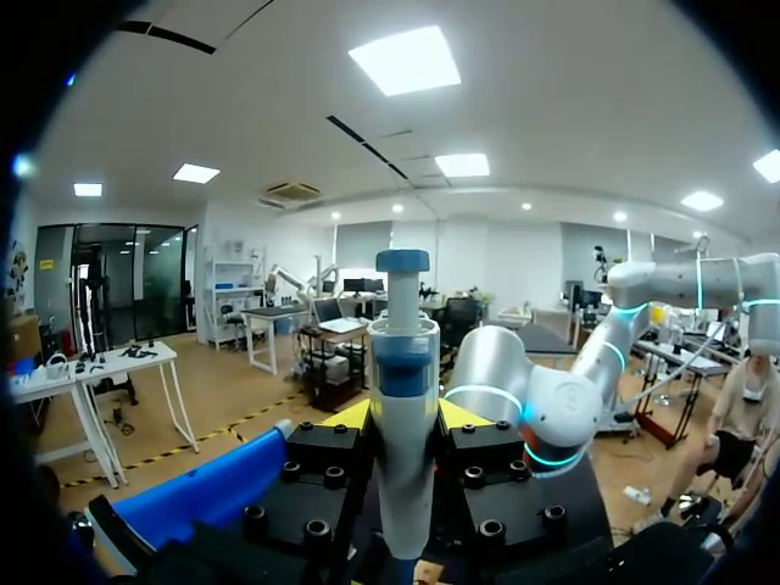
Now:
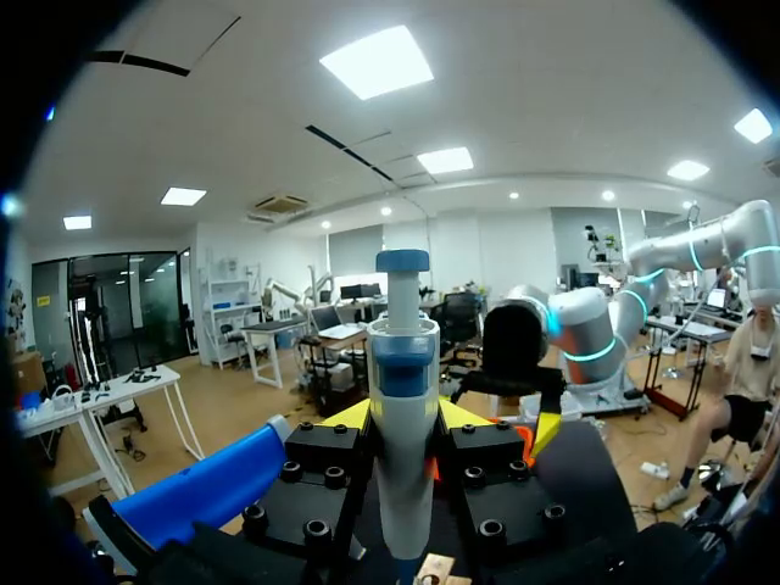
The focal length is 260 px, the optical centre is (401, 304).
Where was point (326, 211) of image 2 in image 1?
[337, 202]
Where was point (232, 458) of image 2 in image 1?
[236, 459]
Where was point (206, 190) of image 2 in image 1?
[220, 170]
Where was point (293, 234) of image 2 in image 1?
[302, 222]
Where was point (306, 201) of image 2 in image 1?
[319, 191]
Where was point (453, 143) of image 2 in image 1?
[472, 148]
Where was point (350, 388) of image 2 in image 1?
[344, 381]
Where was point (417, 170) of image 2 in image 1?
[433, 171]
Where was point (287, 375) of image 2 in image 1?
[282, 362]
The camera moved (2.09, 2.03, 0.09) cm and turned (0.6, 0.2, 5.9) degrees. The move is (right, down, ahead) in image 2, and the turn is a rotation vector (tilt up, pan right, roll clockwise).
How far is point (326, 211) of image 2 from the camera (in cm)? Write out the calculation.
Same point in image 1: (337, 202)
Lens distortion: too large to triangulate
Depth: about 430.8 cm
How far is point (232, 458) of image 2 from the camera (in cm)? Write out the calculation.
Same point in image 1: (236, 459)
Lens distortion: too large to triangulate
Depth: about 18.9 cm
